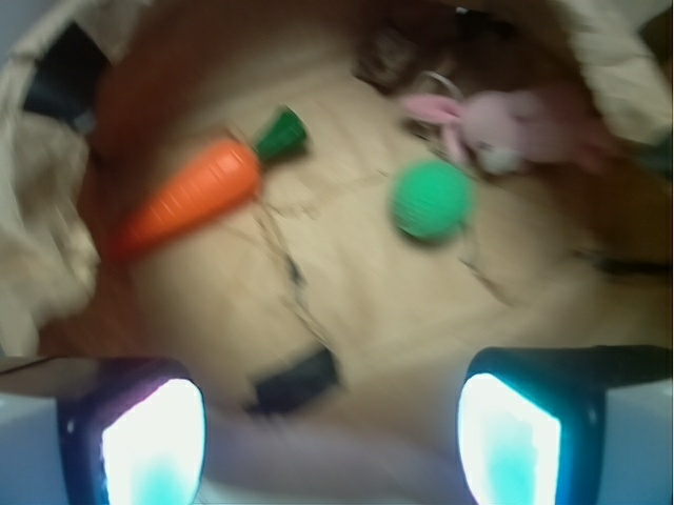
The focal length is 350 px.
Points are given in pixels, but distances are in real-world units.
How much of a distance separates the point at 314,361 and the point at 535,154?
15.9 centimetres

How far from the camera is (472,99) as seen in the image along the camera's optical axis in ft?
0.582

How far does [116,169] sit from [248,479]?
194 mm

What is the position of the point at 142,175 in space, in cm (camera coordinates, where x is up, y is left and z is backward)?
(5.0, 10.7, -20.4)

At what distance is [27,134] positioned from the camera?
4.38 inches

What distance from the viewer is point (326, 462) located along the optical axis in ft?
0.590

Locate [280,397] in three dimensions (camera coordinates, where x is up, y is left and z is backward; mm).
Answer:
(-75, 21, -186)

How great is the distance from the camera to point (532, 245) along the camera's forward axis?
0.627 feet

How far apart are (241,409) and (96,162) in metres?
0.167

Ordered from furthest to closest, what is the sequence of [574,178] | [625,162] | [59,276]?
[574,178]
[625,162]
[59,276]

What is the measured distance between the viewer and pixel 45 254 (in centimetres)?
10.9

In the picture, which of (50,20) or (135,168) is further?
(135,168)

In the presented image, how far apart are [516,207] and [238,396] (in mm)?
188

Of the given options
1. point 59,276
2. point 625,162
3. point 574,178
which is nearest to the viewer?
point 59,276

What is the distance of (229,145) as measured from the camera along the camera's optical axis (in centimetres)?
18.6

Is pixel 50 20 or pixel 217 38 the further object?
pixel 217 38

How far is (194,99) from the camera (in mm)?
204

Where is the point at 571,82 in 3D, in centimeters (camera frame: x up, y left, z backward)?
(8.3, -11.9, -15.3)

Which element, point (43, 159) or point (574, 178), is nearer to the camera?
point (43, 159)

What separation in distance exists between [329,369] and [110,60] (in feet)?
0.573

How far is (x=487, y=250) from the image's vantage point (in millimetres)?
192

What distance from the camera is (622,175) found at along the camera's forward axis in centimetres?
15.6

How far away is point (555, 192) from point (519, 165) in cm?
2.9
